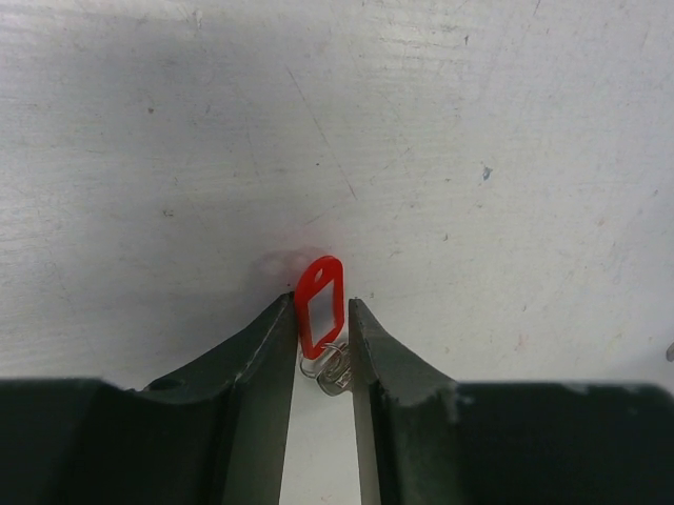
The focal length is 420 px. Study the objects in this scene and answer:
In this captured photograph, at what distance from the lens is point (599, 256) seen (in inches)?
9.04

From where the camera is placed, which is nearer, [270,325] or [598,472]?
[598,472]

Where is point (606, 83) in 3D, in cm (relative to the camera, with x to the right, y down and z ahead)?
(11.9, -7.6, 17.9)

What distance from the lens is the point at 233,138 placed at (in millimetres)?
122

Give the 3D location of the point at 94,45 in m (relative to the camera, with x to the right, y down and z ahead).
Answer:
(-0.059, -0.052, 0.100)

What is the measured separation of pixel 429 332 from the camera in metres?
0.193

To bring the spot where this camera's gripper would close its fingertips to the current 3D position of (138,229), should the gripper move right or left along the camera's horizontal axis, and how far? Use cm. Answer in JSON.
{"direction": "left", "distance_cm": 5.2}

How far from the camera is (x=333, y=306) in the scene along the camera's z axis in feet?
0.526

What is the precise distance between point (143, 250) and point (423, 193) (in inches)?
3.98

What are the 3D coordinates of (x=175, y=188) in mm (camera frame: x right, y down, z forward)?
(-47, -20, 121)

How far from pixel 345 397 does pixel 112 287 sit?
0.109 m

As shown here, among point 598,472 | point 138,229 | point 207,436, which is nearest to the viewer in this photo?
point 598,472

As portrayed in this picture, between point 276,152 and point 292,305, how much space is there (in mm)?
51

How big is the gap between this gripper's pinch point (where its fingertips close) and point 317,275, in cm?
1.1

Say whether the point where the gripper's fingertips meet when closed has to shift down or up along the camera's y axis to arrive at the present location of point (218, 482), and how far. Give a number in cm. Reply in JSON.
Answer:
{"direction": "down", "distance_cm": 1.9}

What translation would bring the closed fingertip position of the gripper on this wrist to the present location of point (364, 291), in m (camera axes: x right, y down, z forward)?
(0.017, -0.003, 0.017)

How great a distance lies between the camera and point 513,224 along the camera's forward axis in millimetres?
189

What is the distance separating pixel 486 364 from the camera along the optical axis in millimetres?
223

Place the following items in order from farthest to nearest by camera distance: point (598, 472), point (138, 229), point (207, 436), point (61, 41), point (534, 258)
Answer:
1. point (534, 258)
2. point (138, 229)
3. point (61, 41)
4. point (207, 436)
5. point (598, 472)

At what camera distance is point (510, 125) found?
0.541 feet

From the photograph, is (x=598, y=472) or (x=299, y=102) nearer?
(x=598, y=472)

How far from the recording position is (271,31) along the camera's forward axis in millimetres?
115

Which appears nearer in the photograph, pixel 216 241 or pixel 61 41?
pixel 61 41

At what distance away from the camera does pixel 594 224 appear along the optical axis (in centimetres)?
21.6

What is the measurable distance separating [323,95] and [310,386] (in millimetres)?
114

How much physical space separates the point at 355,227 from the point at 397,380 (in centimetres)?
8.3

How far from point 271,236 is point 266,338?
0.153 ft
